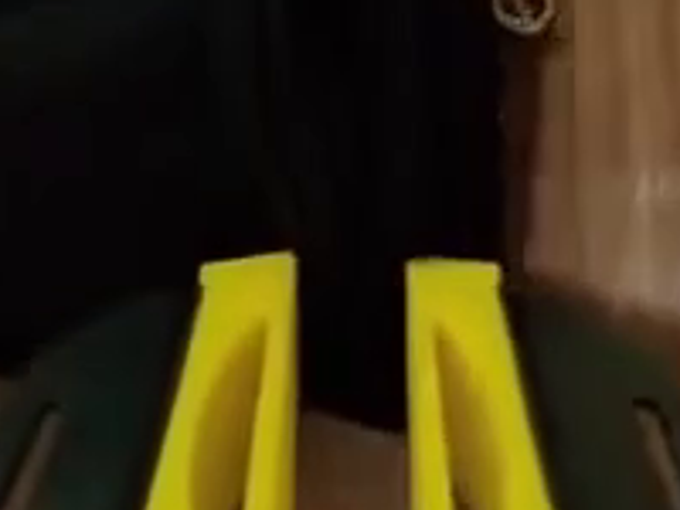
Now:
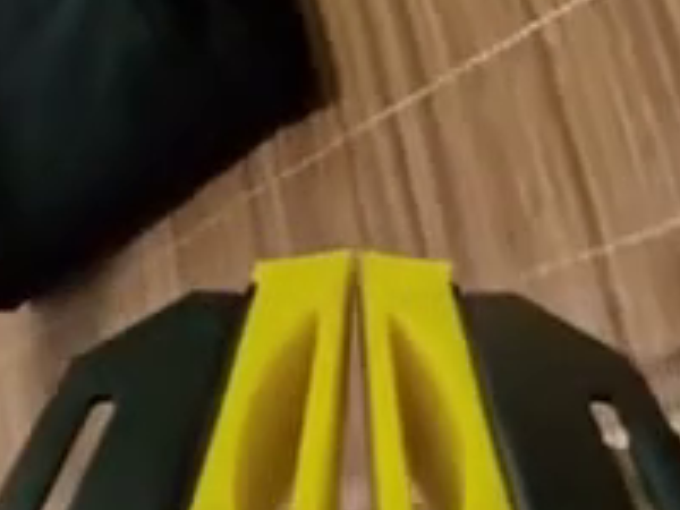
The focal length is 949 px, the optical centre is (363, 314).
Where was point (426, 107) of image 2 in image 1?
out of view
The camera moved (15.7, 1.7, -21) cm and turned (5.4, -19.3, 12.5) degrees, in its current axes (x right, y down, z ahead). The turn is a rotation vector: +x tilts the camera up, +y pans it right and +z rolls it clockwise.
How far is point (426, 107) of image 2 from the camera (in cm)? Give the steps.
In image 1: out of view, so can't triangulate
Estimated depth ~ 30.0 cm
